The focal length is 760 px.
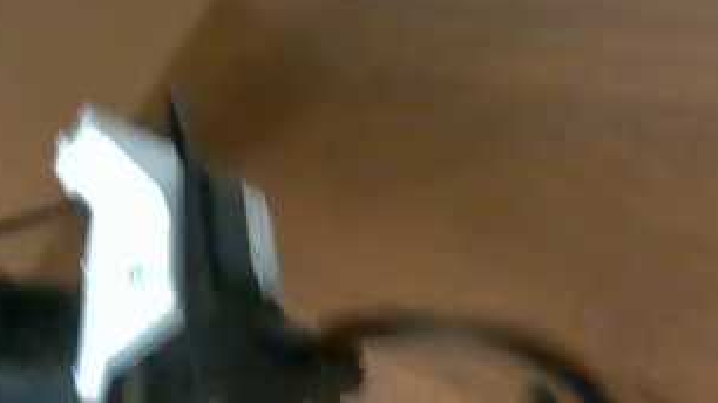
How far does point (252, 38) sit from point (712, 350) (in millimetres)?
682

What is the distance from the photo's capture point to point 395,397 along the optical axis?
61.6 centimetres

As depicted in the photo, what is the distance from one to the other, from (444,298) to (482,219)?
76mm

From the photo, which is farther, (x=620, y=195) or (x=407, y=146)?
(x=407, y=146)

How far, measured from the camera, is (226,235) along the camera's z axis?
0.680ft

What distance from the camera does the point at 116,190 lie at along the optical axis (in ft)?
0.673

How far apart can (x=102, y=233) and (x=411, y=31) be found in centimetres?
66.2

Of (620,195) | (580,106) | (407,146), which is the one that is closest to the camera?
(620,195)

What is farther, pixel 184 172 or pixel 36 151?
pixel 36 151

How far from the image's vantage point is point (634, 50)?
66.5cm

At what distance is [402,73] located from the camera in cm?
80.6

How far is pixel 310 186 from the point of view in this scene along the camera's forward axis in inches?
31.20

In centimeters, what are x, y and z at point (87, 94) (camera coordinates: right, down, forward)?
(-37.0, -14.6, 100.3)

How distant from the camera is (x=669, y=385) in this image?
0.517 meters

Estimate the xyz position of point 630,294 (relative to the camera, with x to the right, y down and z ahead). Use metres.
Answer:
(0.189, 0.065, 0.562)

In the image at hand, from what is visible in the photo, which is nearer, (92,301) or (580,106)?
(92,301)

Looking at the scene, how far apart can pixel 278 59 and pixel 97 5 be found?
0.267 meters

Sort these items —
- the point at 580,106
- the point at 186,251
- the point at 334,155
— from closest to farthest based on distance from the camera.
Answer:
1. the point at 186,251
2. the point at 580,106
3. the point at 334,155

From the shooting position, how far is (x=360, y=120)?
2.635ft

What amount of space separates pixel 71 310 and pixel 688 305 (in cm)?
42.9

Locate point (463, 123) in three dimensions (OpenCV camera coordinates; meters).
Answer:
(0.095, -0.074, 0.725)

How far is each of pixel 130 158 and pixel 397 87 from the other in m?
0.613

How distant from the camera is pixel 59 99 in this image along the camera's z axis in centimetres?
97.8
